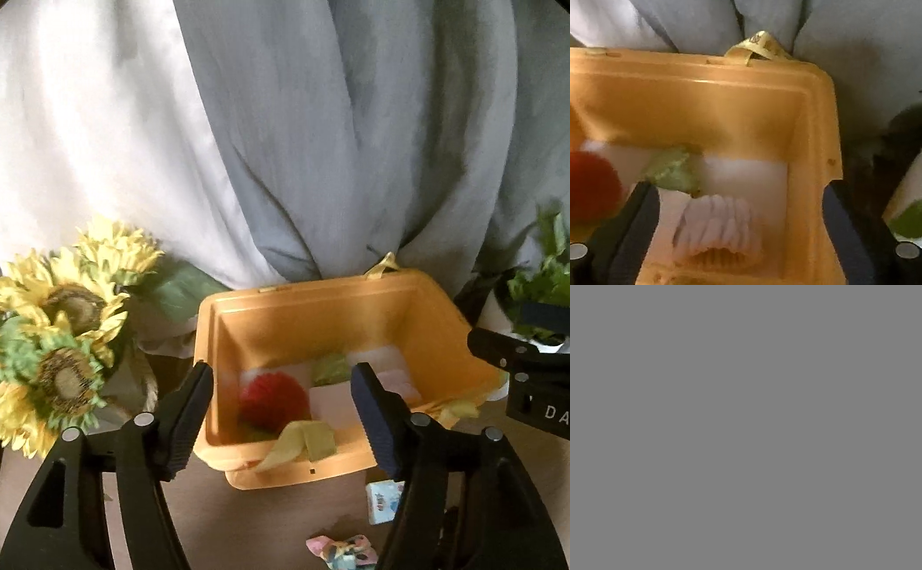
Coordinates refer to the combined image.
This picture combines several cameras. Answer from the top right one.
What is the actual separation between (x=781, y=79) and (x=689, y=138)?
0.127 m

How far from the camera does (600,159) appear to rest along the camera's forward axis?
300 mm

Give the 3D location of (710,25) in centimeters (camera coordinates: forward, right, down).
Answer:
(26.0, -2.9, -9.7)

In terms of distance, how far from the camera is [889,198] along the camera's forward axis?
1.117 feet

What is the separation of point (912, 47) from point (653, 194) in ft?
0.643

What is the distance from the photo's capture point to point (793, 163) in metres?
0.317

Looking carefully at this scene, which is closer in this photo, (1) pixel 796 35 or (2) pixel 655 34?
(1) pixel 796 35

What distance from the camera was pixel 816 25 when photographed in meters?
0.230

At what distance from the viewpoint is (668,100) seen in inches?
11.81

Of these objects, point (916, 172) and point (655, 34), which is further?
point (655, 34)

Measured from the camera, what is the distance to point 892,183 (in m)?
0.349

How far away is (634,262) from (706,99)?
0.722ft

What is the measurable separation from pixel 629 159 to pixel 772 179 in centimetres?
16.1

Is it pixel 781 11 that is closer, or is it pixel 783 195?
pixel 781 11

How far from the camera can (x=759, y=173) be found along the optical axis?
1.183 ft

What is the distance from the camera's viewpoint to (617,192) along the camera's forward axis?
303 mm

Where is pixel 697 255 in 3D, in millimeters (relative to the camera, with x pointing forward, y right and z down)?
(273, -42, 99)
